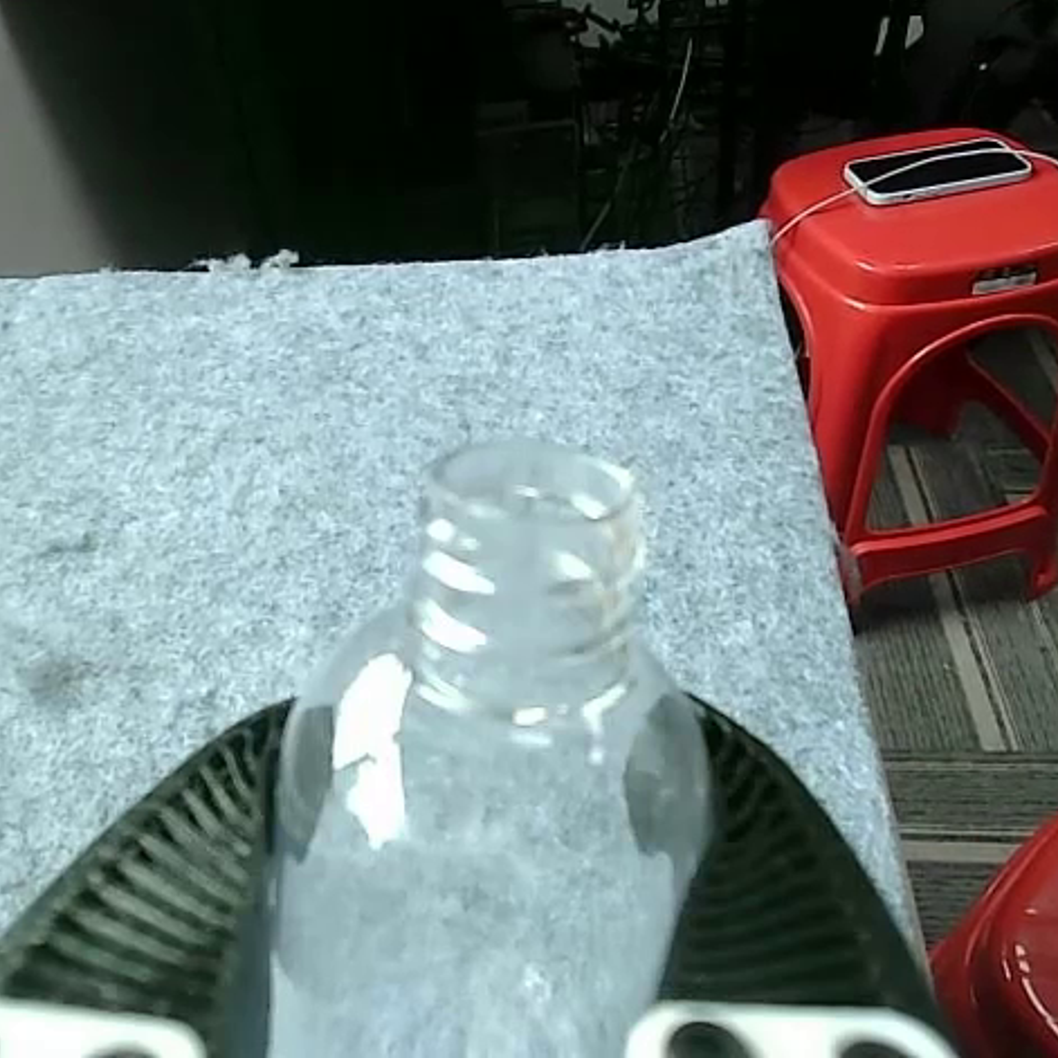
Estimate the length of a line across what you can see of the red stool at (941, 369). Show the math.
Physical size ~ 48.5 cm
Opposite edges: (930, 131), (951, 569)
Size in pixels = sqrt((951 - 930)**2 + (569 - 131)**2) = 439 px
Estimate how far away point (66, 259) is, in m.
1.069
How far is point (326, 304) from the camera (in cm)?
38.2
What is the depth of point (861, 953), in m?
0.084
